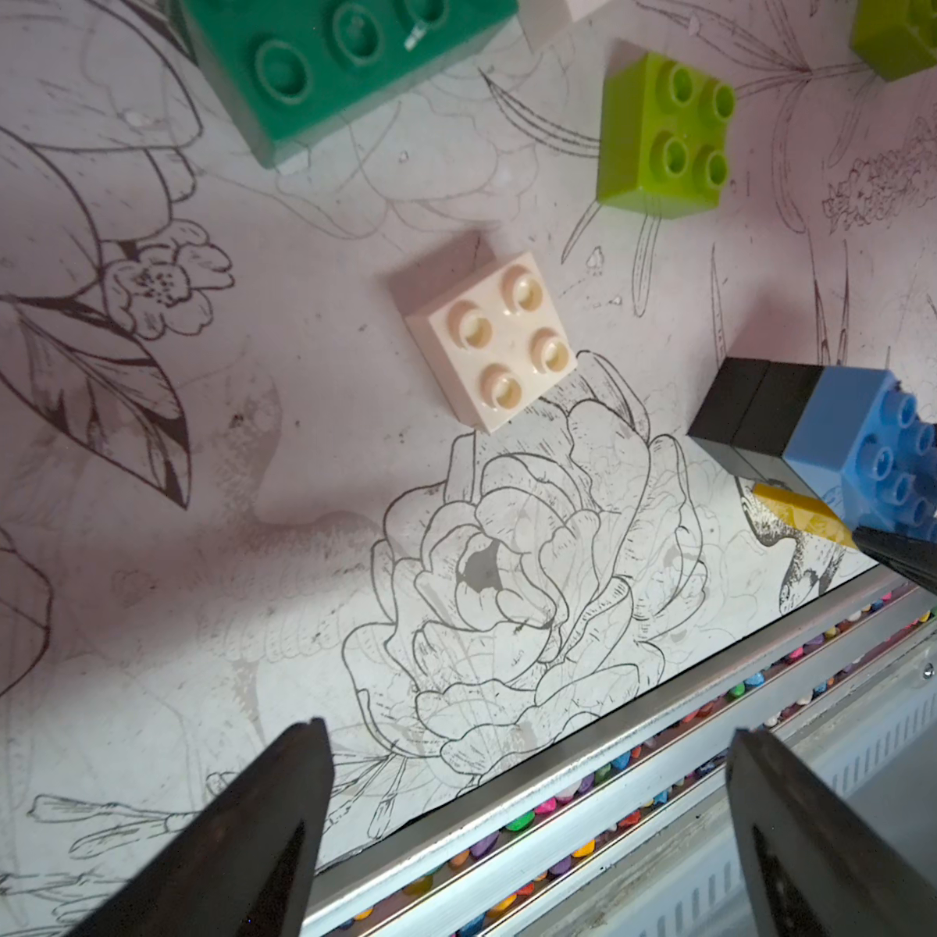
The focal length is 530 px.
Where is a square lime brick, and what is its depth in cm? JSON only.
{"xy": [668, 134], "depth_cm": 14.1}
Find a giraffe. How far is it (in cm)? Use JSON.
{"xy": [840, 421], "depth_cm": 15.3}
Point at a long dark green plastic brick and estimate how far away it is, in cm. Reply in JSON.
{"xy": [326, 73], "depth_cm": 10.0}
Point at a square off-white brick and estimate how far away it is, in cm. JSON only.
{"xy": [489, 340], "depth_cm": 12.5}
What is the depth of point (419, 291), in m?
0.137
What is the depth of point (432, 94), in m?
0.130
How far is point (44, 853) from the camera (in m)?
0.118
